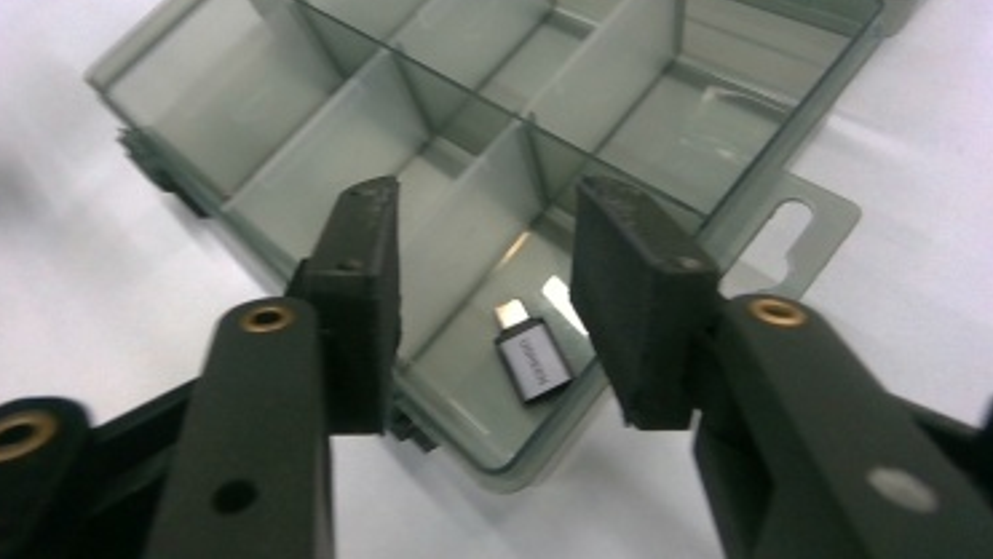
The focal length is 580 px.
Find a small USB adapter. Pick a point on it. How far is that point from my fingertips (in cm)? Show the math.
Where the fingertips would meet: pixel (492, 272), depth ~ 11.2 cm
Small USB adapter: pixel (531, 357), depth ~ 14.6 cm
Ahead = object depth - fingertip depth = 14.6 - 11.2 = 3.4 cm
Right of the fingertips ~ 1.3 cm
Down from the fingertips ~ 2.3 cm
Distance = sqrt(ahead**2 + right**2 + down**2) = sqrt(3.4**2 + 1.3**2 + 2.3**2) = 4.3 cm
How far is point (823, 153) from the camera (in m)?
0.15
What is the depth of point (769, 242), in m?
0.15
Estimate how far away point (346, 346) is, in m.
0.08
